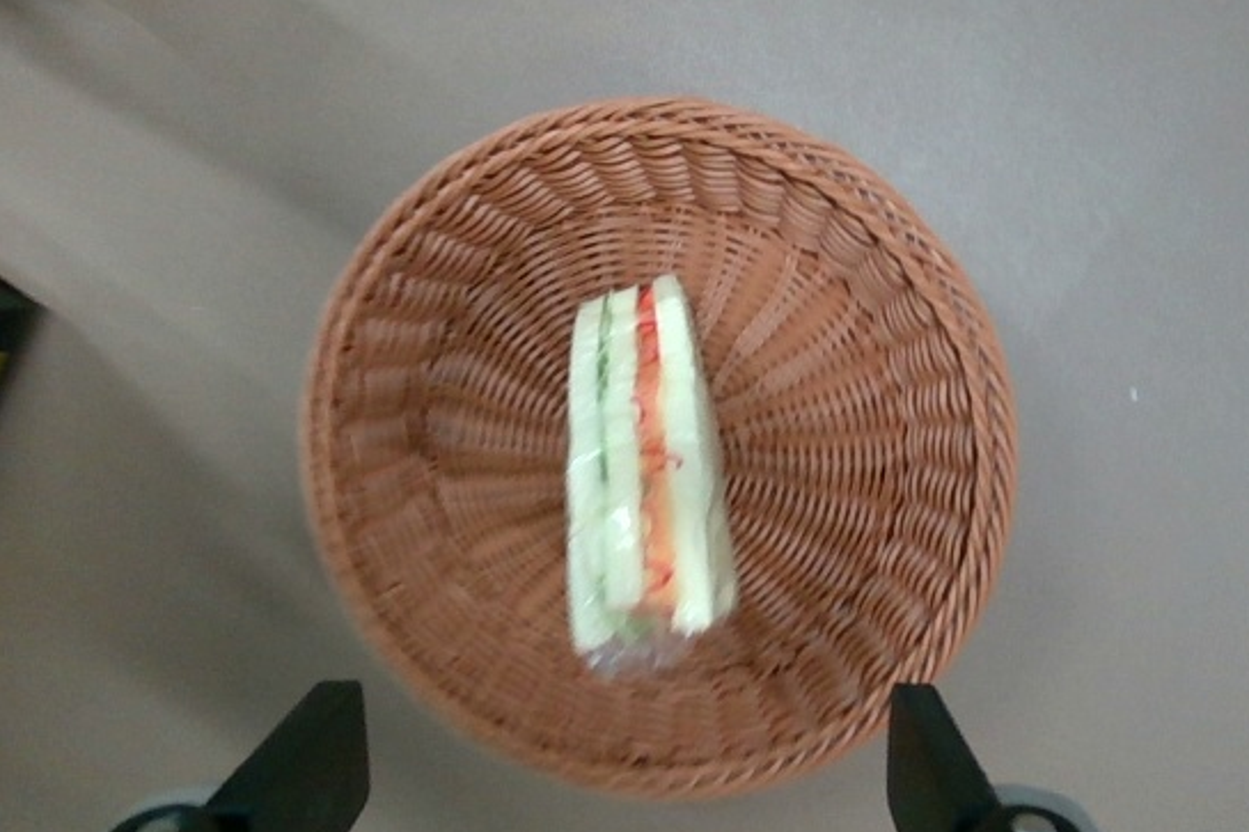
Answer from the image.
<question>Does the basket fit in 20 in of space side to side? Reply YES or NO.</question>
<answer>YES.</answer>
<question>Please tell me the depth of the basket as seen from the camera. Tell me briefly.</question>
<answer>Roughly 15.2 in.</answer>
